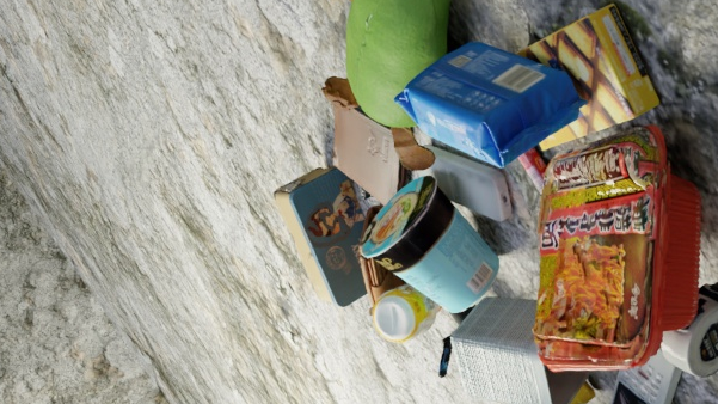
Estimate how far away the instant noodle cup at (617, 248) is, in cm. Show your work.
Endpoints: (620, 133), (620, 369)
True size: about 19.0 cm
Size in pixels = 369 - 133 = 236 px
Focal length: about 1100 px
Distance = focal length * true size / size in pixels = 1100 * 19.0 / 236 = 88.6 cm
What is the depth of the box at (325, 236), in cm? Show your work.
Endpoints: (305, 173), (360, 297)
True size: about 17.4 cm
Size in pixels = sqrt((360 - 305)^2 + (297 - 173)^2) = 136 px
Distance = focal length * true size / size in pixels = 1100 * 17.4 / 136 = 140.7 cm
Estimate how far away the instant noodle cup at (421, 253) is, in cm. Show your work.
Endpoints: (382, 206), (495, 279)
True size: about 14.2 cm
Size in pixels = sqrt((495 - 382)^2 + (279 - 206)^2) = 135 px
Distance = focal length * true size / size in pixels = 1100 * 14.2 / 135 = 115.7 cm
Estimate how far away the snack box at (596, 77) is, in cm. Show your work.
Endpoints: (540, 147), (657, 93)
True size: about 10.6 cm
Size in pixels = sqrt((657 - 540)^2 + (147 - 93)^2) = 129 px
Distance = focal length * true size / size in pixels = 1100 * 10.6 / 129 = 90.4 cm
